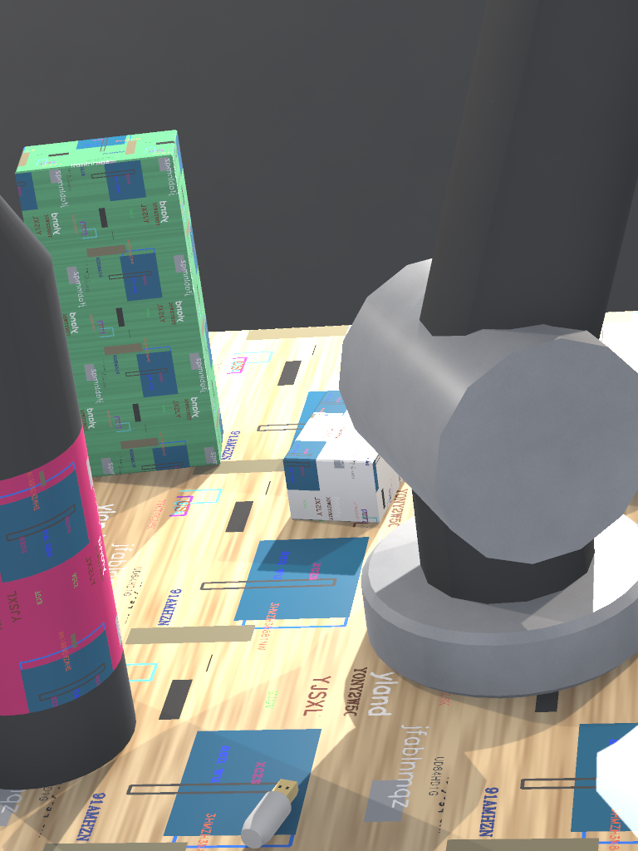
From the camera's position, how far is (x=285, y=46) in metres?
1.666

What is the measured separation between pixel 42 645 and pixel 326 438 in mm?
272

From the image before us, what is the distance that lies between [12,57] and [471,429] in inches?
30.40

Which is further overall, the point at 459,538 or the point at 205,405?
the point at 205,405

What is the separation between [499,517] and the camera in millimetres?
1053

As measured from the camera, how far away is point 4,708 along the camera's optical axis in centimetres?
105.3

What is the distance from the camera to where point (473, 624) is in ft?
3.563

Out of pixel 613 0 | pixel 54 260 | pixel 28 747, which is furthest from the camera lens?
pixel 54 260

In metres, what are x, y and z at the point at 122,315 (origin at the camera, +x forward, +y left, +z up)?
(1.295, 0.107, 0.060)

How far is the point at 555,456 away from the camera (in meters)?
1.051

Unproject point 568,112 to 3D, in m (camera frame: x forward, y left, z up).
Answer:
(1.011, -0.106, 0.132)

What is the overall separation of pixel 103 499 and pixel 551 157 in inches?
15.74

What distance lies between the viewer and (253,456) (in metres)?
1.340

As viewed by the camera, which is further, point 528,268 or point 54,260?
point 54,260

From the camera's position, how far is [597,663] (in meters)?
1.090

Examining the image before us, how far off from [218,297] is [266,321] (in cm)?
4.0

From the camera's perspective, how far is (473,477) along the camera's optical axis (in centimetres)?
104.0

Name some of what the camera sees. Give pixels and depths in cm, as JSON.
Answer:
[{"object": "box", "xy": [128, 297], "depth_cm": 129.0}]
